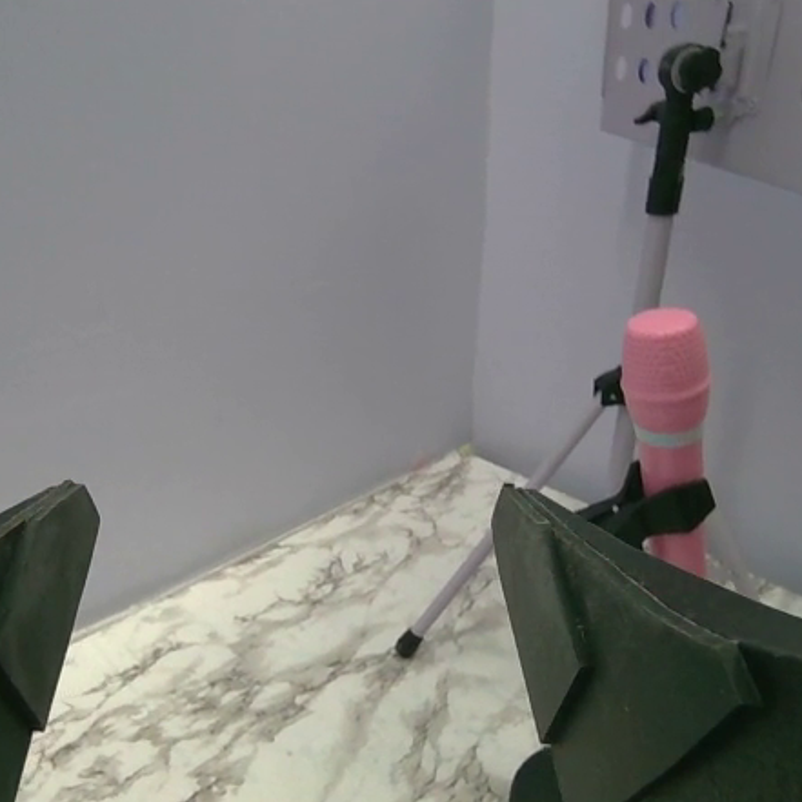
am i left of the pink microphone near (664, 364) yes
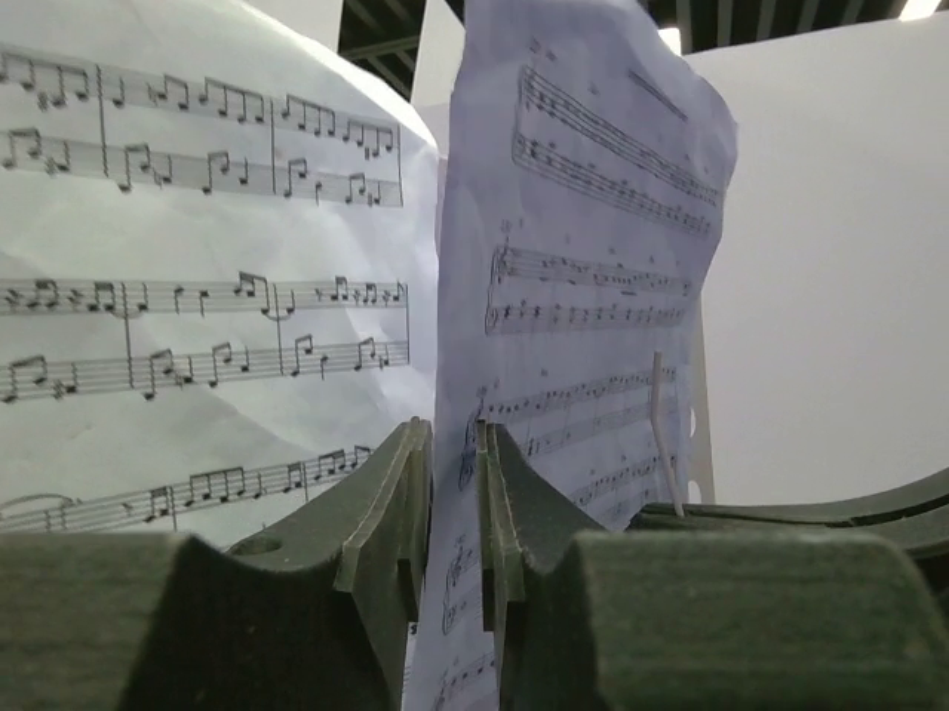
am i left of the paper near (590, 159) yes
